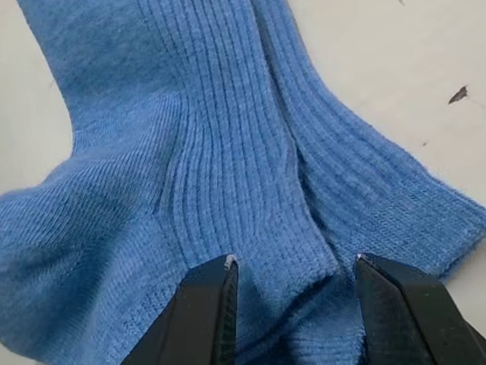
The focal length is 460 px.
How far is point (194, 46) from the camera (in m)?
0.136
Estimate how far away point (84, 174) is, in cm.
11.7
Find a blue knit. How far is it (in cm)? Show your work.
Location: (215, 146)
Endpoints: (65, 162), (484, 236)
Apparent span = √((484 - 65)² + (236 - 162)²) = 425 px
Actual span ≈ 10.8 cm
Distance = focal length · actual span / apparent span = 460 · 10.8 / 425 = 11.7 cm
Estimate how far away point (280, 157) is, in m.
0.116
